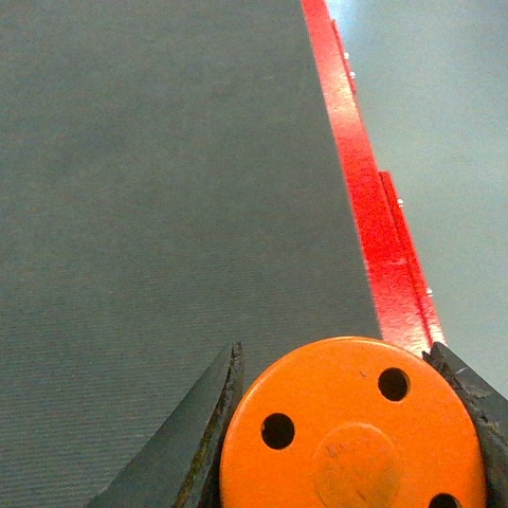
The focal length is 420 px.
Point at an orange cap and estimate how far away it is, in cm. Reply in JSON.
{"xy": [349, 423], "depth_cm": 7.1}
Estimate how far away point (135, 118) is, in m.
0.409
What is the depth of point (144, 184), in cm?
35.3
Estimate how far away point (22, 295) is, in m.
0.287
